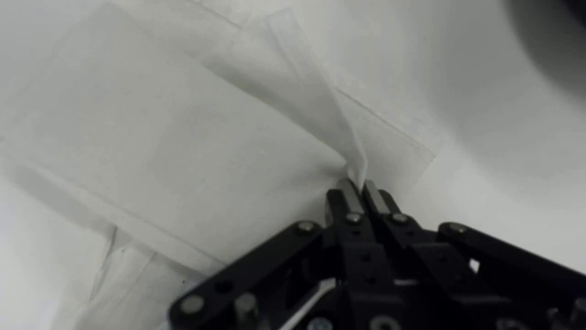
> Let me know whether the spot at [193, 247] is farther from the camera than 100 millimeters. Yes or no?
Yes
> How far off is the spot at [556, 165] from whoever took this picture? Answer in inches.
It's roughly 9.2 inches from the lens.
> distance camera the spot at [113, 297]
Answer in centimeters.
Its depth is about 18.0 centimeters.
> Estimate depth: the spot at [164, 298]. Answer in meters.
It's 0.183 meters away.
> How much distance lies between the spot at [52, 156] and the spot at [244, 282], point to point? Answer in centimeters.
It's about 13.1 centimeters.
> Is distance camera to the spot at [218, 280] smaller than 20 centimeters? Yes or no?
Yes
